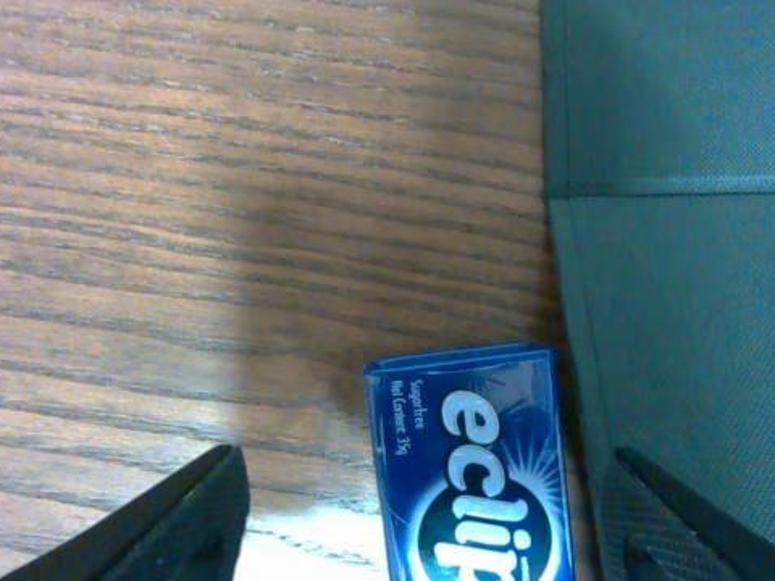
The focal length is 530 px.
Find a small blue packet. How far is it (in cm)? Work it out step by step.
Position in the image: (464, 404)
Opposite edges: (378, 476), (563, 459)
Size in pixels = √((563 − 378)² + (476 − 459)²) = 186 px
Real size ≈ 3.7 cm
Depth = focal length × real size ÷ size in pixels = 530 × 3.7 ÷ 186 = 10.5 cm
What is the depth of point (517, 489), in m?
0.102
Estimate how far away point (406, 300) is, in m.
0.124
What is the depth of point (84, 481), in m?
0.122
